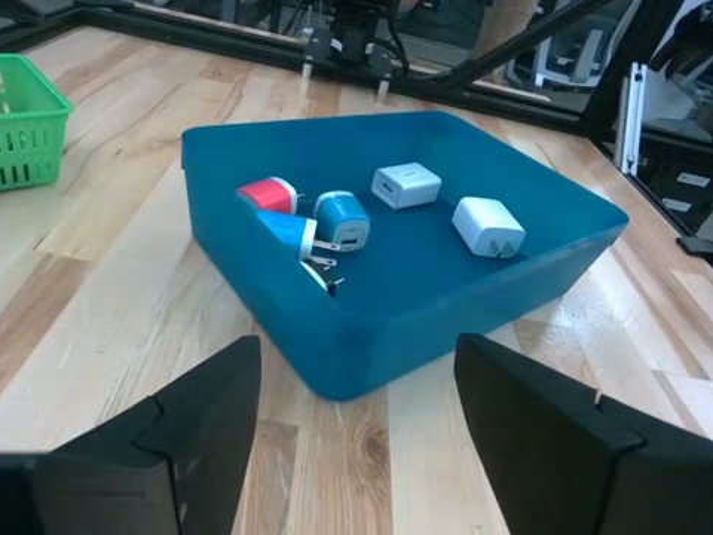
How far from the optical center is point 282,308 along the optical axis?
24.0cm

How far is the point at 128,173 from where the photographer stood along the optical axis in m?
0.364

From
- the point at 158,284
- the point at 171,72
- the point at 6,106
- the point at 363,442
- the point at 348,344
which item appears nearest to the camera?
the point at 348,344

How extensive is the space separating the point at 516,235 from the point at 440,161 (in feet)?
0.365

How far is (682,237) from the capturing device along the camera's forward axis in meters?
0.503

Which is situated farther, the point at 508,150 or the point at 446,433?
the point at 508,150

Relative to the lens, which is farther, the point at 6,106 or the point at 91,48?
the point at 91,48

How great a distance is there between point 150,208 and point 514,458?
31.5cm

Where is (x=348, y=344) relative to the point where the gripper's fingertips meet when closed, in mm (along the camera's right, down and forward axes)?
(-6, 13, 99)

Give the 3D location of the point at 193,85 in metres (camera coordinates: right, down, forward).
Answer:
(-0.189, -0.211, 0.544)

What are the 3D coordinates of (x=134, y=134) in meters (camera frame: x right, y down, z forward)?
(-0.200, -0.119, 0.417)

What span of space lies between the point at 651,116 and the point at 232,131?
712 mm

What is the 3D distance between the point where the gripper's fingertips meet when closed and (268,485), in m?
0.123

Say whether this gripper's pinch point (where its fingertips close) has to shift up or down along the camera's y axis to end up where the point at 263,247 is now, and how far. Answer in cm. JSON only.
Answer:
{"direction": "up", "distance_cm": 3.0}

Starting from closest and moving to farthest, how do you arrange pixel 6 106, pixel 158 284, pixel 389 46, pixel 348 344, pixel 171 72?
pixel 348 344, pixel 158 284, pixel 6 106, pixel 171 72, pixel 389 46

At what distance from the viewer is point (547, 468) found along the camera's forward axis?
2.86 inches

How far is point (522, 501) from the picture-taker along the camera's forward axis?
3.17 inches

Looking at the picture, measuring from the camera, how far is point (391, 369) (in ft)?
0.812

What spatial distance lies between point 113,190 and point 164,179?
41 mm

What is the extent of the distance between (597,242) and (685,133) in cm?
62.1

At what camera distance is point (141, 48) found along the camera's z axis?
606 millimetres

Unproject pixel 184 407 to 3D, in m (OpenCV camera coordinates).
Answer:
(-0.025, 0.021, 0.068)

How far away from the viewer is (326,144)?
14.46 inches

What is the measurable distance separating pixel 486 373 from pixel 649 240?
1.583ft

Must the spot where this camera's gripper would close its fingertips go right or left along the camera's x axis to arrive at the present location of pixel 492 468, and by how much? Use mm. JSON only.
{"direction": "right", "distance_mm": 23}

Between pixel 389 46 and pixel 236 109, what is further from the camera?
pixel 389 46

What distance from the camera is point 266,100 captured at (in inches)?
21.91
